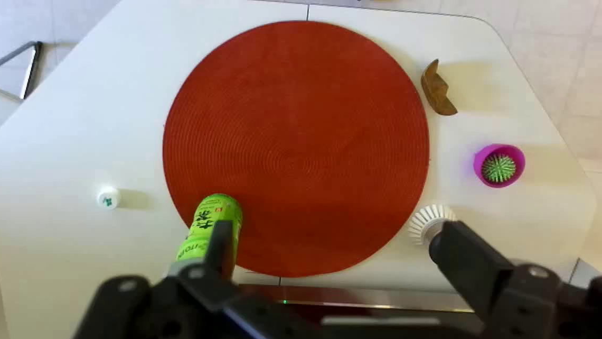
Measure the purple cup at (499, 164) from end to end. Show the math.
Actual span: about 5.9 cm
Opposite edges: (499, 144), (499, 188)
Span in the image = 188 - 144 = 44 px
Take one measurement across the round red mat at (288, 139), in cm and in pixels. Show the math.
Actual span: about 37.3 cm
Opposite edges: (195, 67), (401, 227)
Span in the image = sqrt((401 - 195)^2 + (227 - 67)^2) = 261 px
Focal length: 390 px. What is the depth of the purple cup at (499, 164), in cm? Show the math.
Depth = focal length * actual span / span in the image = 390 * 5.9 / 44 = 52.3 cm
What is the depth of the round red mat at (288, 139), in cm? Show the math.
Depth = focal length * actual span / span in the image = 390 * 37.3 / 261 = 55.7 cm
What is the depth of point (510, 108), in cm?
52.5
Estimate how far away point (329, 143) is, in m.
0.541
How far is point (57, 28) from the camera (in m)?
1.179
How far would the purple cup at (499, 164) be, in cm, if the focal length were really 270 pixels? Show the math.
Depth = focal length * actual span / span in the image = 270 * 5.9 / 44 = 36.2 cm
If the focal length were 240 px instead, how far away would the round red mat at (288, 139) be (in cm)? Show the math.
Depth = focal length * actual span / span in the image = 240 * 37.3 / 261 = 34.3 cm
